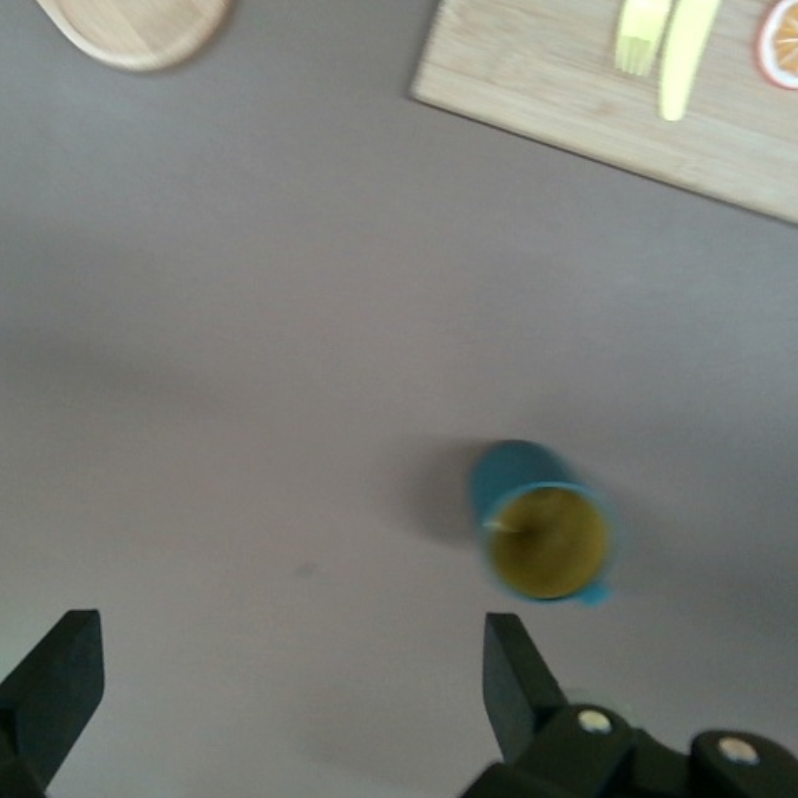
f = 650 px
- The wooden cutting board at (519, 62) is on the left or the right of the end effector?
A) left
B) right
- B) right
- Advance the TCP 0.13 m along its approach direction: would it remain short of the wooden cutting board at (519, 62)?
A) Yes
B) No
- A) Yes
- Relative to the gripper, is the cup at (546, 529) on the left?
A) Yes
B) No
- B) No
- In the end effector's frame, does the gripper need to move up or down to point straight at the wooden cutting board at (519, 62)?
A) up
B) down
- A) up
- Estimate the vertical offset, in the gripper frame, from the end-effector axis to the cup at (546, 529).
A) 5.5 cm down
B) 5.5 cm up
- A) 5.5 cm down
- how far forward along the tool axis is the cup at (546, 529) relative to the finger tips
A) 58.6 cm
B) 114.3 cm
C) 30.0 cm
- C) 30.0 cm
